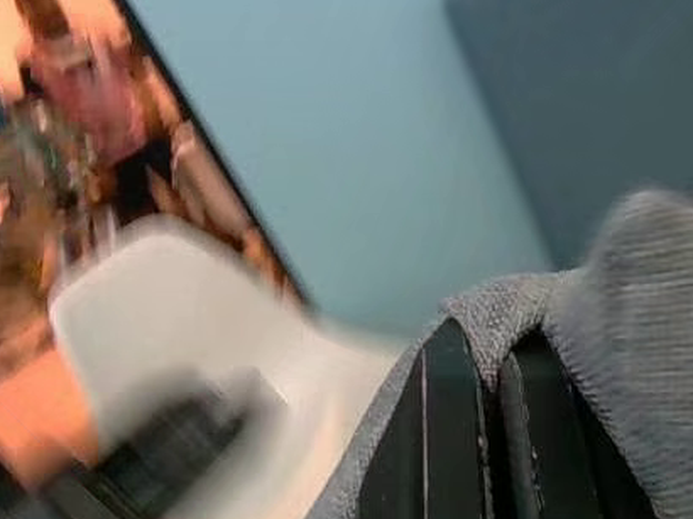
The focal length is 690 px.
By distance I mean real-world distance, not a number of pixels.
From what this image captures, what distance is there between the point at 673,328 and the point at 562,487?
20 millimetres

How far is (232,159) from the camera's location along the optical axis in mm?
1099

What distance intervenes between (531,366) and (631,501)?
0.020 metres

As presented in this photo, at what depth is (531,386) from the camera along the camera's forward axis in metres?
0.078

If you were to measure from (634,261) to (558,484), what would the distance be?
0.086ft

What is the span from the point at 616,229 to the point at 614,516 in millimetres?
35

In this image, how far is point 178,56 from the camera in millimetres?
1048

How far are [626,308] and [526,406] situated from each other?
0.016 meters

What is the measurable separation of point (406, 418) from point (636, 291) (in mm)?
30

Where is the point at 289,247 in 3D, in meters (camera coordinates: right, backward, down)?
(-0.090, -1.139, -0.020)

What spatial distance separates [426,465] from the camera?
2.86 inches

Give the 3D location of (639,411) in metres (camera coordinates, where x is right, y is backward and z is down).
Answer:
(0.030, -0.069, 0.016)

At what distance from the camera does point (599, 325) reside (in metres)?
0.076

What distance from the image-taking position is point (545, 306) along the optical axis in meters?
0.088

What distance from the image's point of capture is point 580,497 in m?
0.066

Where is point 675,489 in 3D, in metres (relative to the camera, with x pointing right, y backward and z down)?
(0.033, -0.066, 0.023)

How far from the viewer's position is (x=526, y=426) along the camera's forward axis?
0.241 feet

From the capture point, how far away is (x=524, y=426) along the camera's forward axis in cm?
7.4
